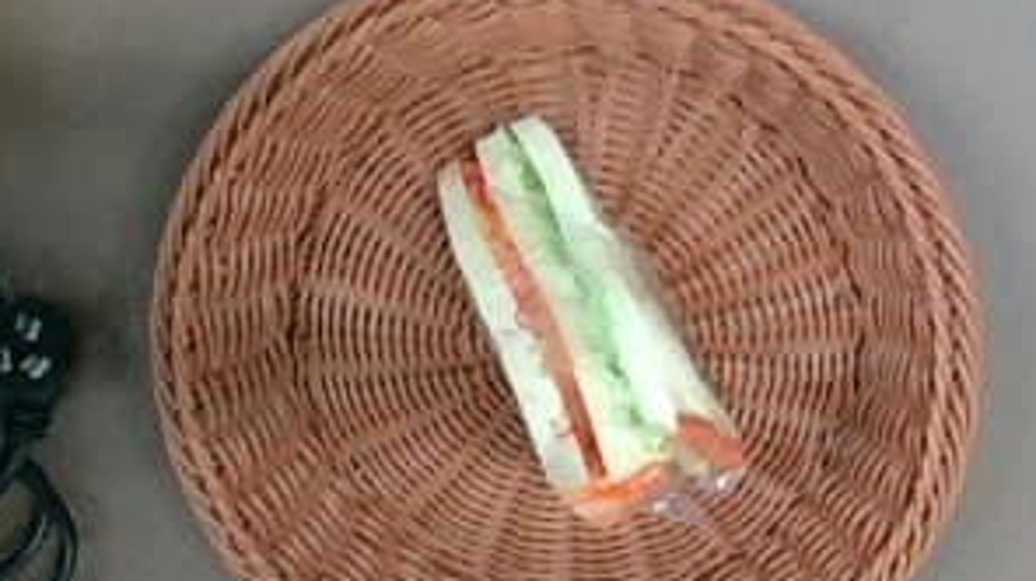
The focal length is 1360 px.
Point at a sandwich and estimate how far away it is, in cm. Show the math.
Pixel: (579, 320)
Edges: (503, 370), (655, 284)
Span in the image = √((655 − 503)² + (370 − 284)²) = 175 px
Physical span ≈ 6.0 cm
Depth = focal length × physical span ÷ span in the image = 1360 × 6.0 ÷ 175 = 46.6 cm
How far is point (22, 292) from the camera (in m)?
0.55
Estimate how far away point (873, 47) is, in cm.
50.9
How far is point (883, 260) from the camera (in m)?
0.49
